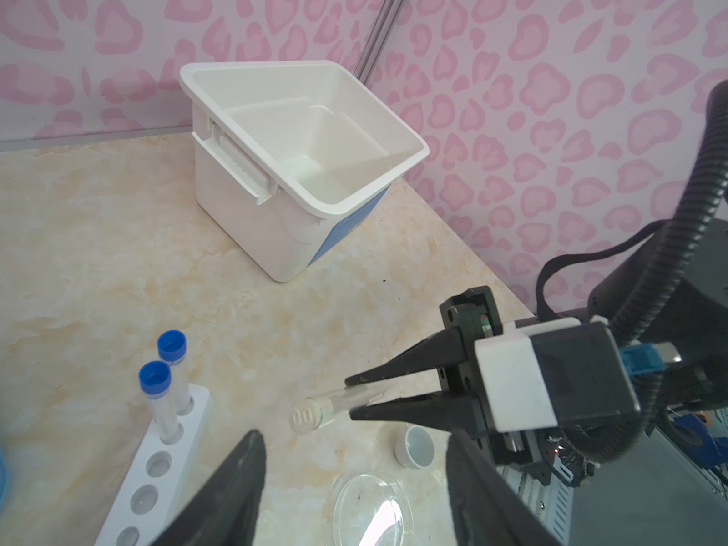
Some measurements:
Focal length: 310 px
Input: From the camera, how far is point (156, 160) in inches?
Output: ~17.9 inches
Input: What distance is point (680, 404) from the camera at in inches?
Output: ~8.6 inches
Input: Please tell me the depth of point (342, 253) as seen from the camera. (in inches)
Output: ~21.3 inches
